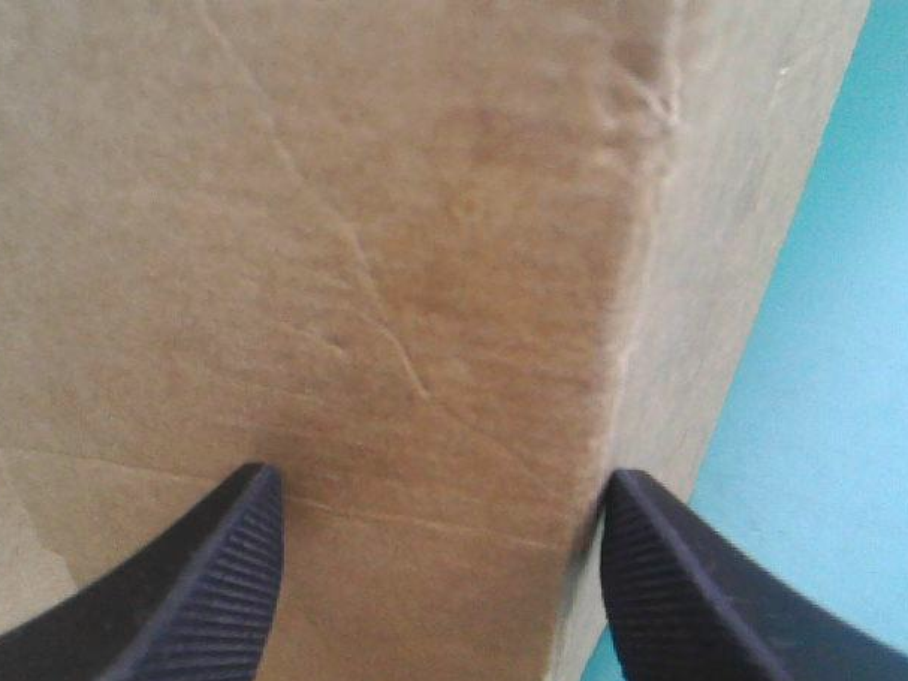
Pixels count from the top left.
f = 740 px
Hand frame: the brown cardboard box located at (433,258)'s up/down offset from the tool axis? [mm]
up by 48 mm
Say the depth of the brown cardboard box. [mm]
95 mm
